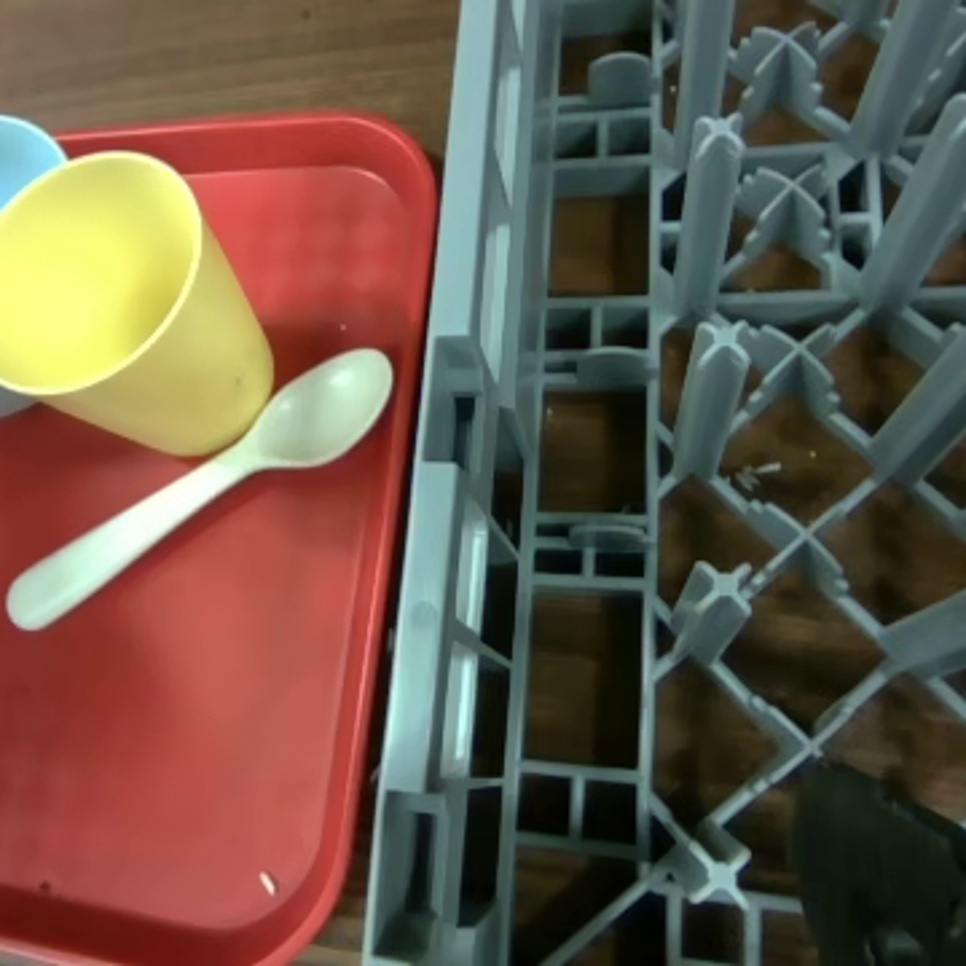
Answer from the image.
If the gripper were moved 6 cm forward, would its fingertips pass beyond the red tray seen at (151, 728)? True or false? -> False
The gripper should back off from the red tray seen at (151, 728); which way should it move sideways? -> Right
